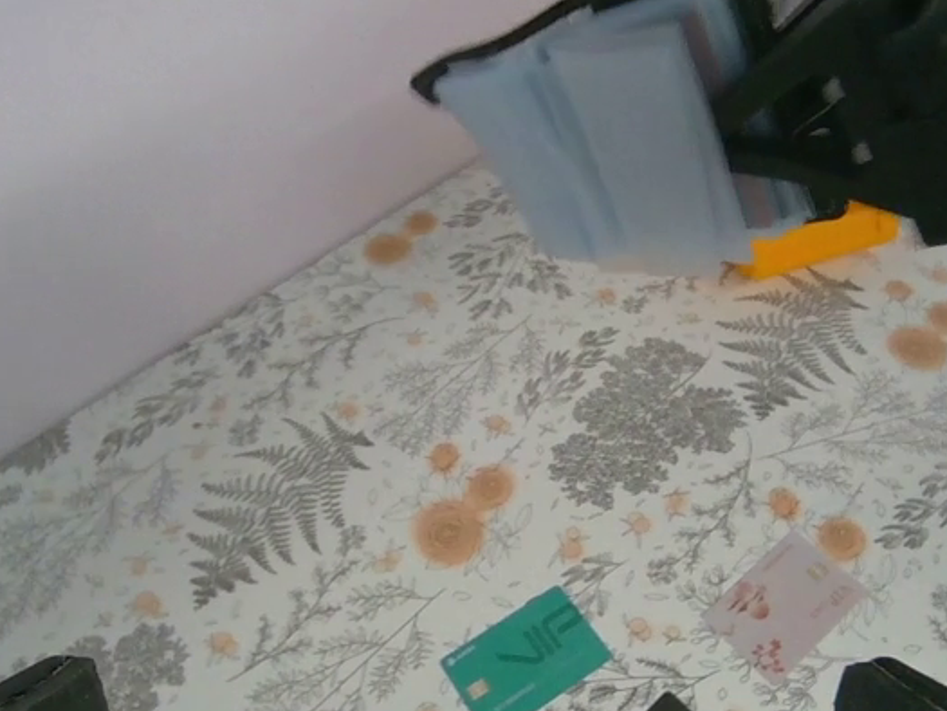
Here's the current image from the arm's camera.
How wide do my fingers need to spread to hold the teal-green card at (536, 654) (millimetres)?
51 millimetres

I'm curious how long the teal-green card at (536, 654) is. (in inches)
3.3 inches

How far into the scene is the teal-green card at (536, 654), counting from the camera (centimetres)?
45.1 centimetres

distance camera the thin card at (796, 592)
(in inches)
18.2 inches

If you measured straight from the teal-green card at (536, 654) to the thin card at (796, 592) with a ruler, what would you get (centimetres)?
15.9 centimetres

